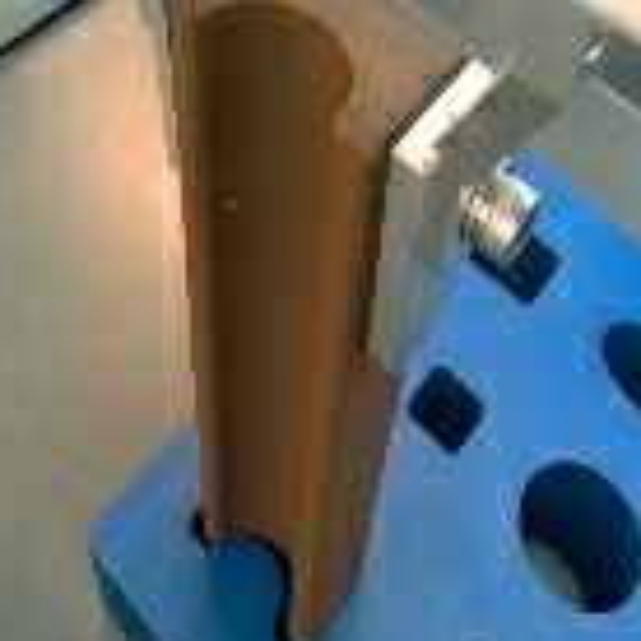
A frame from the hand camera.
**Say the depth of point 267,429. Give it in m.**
0.188

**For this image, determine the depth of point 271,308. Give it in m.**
0.161

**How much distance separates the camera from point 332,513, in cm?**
16.6

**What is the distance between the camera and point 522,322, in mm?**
296

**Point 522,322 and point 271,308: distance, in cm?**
16.3

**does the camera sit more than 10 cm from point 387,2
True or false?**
True.

